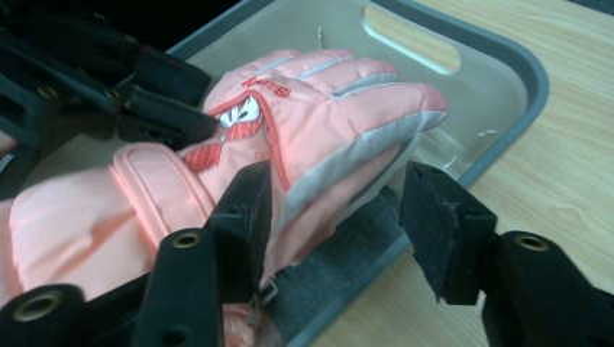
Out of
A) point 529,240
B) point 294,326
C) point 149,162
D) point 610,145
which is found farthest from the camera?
point 610,145

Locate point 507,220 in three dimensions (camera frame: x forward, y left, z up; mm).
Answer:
(206, -132, -31)

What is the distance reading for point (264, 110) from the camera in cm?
13.1

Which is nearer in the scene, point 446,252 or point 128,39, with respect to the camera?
point 446,252

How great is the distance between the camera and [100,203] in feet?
0.335

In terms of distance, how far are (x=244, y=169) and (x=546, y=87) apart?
0.482 feet

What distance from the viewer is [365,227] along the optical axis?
218 mm

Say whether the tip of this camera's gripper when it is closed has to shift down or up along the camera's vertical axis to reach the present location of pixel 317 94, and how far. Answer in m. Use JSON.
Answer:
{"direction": "up", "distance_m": 0.041}

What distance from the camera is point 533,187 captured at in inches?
8.41

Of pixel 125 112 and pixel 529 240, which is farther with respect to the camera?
pixel 125 112

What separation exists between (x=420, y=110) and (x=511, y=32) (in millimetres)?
215

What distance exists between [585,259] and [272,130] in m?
0.203

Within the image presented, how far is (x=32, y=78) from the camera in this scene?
4.31 inches

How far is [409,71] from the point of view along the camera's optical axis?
0.747 feet

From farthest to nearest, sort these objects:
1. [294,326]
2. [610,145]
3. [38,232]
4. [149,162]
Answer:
1. [610,145]
2. [294,326]
3. [149,162]
4. [38,232]

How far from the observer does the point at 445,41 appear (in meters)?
0.187

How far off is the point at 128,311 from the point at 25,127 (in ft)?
0.289

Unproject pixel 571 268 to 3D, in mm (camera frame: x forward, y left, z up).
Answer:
(60, -51, -18)

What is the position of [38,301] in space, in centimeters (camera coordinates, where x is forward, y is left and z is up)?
(5.6, 4.8, -2.3)

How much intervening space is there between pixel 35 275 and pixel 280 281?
0.142 metres

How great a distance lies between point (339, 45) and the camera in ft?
0.868

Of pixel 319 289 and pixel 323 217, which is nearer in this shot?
pixel 323 217

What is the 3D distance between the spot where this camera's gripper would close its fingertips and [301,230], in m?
0.031

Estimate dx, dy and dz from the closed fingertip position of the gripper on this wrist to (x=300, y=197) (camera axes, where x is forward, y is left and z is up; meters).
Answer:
(0.009, 0.011, -0.003)

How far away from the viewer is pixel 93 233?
3.76 inches

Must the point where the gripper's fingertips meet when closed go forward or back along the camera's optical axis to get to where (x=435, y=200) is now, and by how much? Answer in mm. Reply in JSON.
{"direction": "back", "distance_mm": 32}

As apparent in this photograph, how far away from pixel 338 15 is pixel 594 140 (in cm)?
20.7
